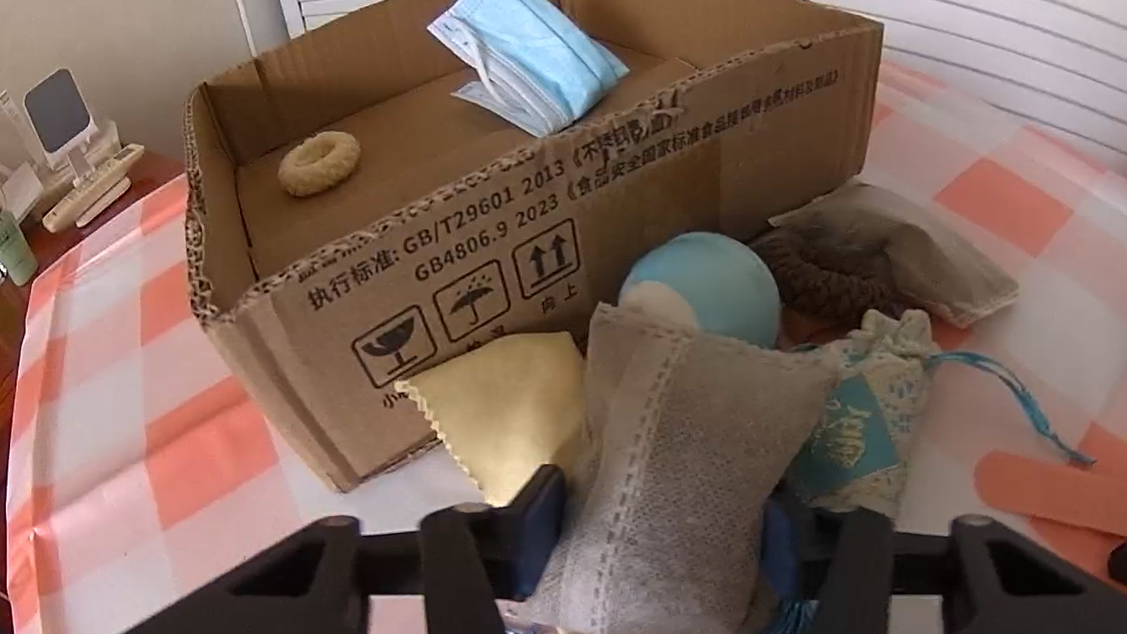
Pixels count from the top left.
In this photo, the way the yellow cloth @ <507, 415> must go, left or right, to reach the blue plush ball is right.
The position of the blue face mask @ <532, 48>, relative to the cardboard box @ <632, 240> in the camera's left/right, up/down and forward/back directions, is 5.0 centimeters to the left, 10.4 centimeters up and 7.4 centimeters forward.
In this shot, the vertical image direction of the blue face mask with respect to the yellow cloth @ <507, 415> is up.
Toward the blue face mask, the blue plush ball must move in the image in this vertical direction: up.
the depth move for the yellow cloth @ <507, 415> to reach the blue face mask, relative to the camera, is farther
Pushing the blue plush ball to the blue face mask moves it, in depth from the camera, farther
